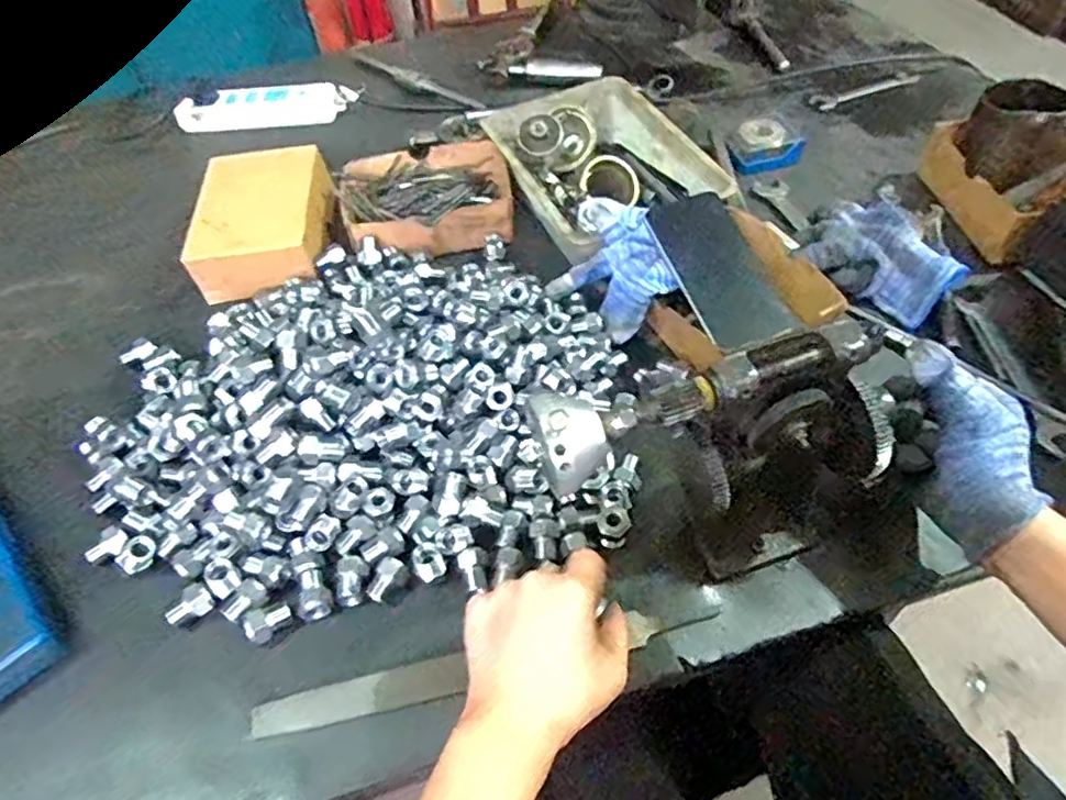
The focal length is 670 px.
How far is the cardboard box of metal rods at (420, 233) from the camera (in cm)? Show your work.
Opposite edges: (339, 214), (512, 189)
True span ~ 18.4 cm
Span in the image = sqrt((512 - 339)**2 + (214 - 189)**2) = 175 px
Distance = focal length * true span / span in the image = 670 * 18.4 / 175 = 70.4 cm
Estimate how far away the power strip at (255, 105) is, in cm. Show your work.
Opposite edges: (173, 112), (358, 98)
True span ~ 24.3 cm
Span in the image = sqrt((358 - 173)**2 + (112 - 98)**2) = 186 px
Distance = focal length * true span / span in the image = 670 * 24.3 / 186 = 87.5 cm
